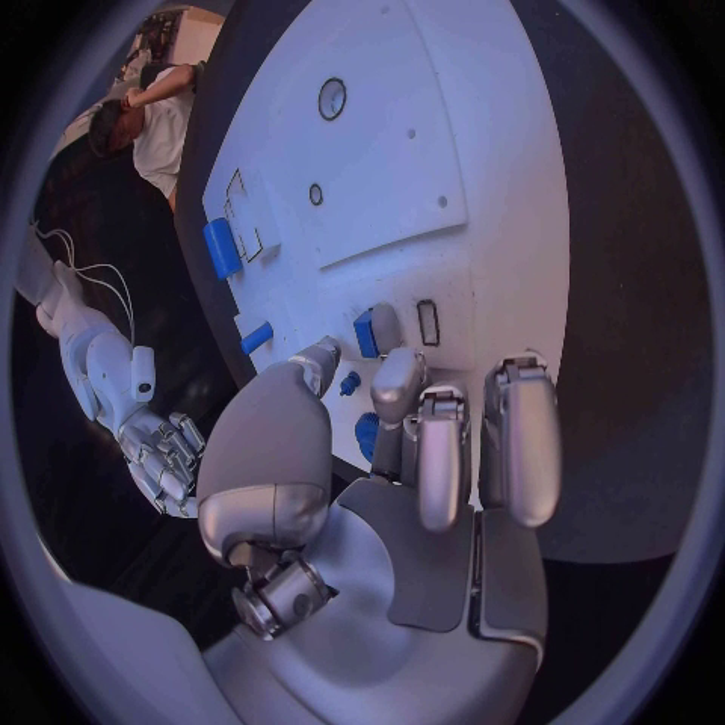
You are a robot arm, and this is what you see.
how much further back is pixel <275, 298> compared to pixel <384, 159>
4.5 inches
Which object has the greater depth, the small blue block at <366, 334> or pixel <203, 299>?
Pixel <203, 299>
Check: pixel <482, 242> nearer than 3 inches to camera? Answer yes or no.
No
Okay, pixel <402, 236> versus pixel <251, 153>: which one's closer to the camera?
Pixel <402, 236>
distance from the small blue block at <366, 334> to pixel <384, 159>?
3.3 inches
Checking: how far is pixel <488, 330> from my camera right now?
4.3 inches
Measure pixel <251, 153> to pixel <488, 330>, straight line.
9.1 inches
